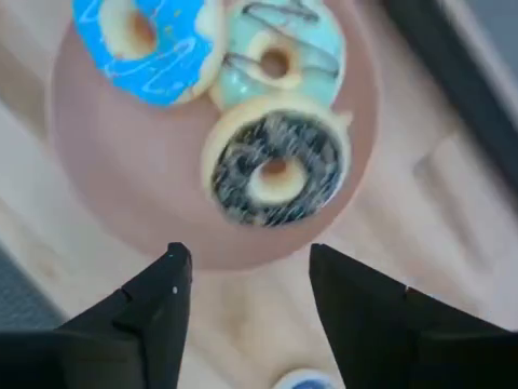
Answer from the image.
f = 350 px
To bring the blue-iced donut @ (150, 43) toward the pale mint donut @ (283, 56), should the gripper drag it rightward in the image?
[1] yes
[2] no
Answer: 1
Which border of the image, right or left, is nearer to the blue-iced donut @ (150, 43)?
[1] right
[2] left
Answer: 2
